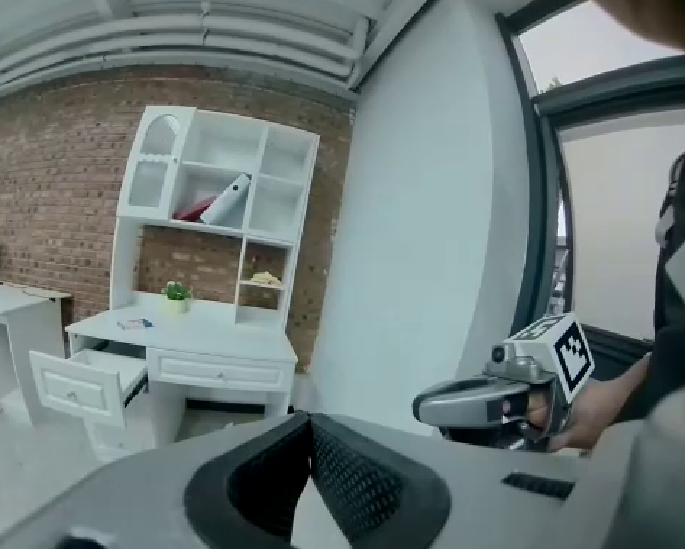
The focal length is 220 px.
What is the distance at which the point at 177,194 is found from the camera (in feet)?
3.162

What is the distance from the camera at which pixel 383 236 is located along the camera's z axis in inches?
41.04

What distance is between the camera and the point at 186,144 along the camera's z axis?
924mm

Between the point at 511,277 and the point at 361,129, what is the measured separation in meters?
1.406

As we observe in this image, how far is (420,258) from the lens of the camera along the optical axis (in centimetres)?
79.4

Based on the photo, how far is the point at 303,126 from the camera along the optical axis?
1.479 m

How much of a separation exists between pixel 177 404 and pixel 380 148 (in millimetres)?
1947

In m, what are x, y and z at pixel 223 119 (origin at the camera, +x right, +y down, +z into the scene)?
(-0.622, -0.899, 1.012)

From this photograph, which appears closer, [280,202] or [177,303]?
[177,303]

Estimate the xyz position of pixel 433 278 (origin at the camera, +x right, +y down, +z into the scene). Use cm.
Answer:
(30.2, 1.0, 71.7)

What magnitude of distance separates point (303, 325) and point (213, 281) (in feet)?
2.330

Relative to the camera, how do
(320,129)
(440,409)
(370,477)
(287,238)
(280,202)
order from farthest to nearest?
(320,129)
(280,202)
(287,238)
(440,409)
(370,477)

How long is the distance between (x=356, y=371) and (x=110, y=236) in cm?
175.6

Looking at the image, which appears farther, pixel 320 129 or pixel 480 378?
pixel 320 129

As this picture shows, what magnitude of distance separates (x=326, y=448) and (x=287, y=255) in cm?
131.7

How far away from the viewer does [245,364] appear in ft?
2.503

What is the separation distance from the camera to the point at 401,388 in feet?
2.373

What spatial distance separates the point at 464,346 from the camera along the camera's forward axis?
1.830ft

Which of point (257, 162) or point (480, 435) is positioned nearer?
point (480, 435)

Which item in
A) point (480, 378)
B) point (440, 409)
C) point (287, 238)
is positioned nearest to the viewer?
point (440, 409)

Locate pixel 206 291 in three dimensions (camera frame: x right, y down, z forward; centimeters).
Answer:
(-88.7, 9.5, 126.2)

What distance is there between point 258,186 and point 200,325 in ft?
2.835

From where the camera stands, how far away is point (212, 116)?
0.970 metres
